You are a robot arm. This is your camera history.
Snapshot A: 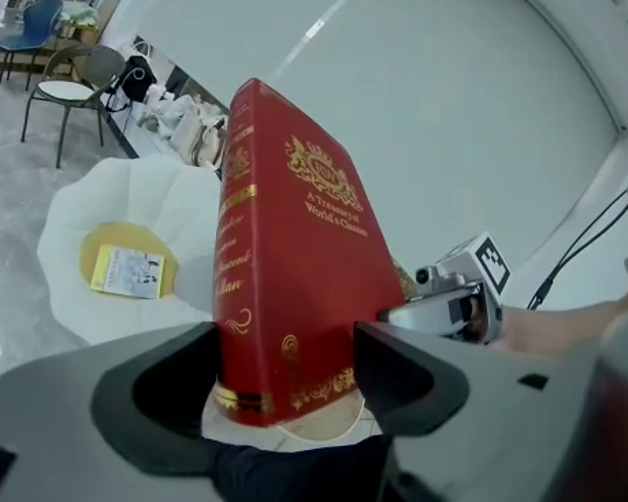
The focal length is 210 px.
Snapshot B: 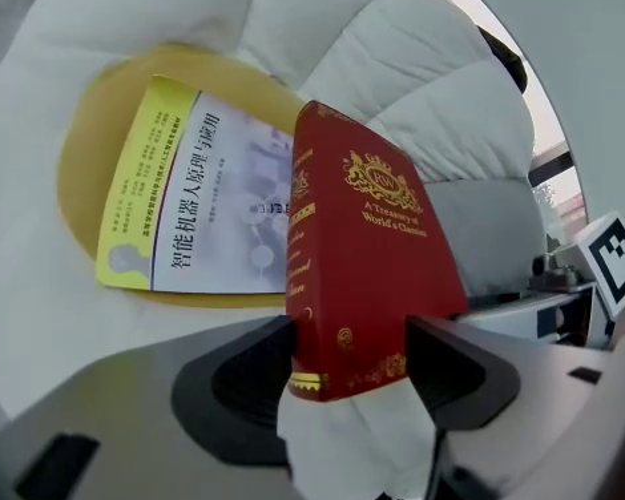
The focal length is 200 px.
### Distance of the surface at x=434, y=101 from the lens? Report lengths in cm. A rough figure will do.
23 cm.

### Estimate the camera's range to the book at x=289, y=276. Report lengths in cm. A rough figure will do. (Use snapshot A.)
9 cm.

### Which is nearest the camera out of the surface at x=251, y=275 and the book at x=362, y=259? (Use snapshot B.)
The book at x=362, y=259.

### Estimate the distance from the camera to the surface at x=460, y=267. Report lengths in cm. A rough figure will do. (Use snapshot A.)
21 cm.

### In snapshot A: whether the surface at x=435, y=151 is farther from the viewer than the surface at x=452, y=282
Yep.

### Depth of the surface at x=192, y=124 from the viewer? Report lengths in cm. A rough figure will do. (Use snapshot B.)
16 cm.

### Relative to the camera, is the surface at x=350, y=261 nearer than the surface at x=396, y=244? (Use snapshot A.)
Yep.

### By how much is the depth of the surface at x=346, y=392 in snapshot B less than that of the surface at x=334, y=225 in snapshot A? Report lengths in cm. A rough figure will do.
4 cm.

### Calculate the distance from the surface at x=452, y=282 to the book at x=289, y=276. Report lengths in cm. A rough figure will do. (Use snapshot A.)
21 cm.

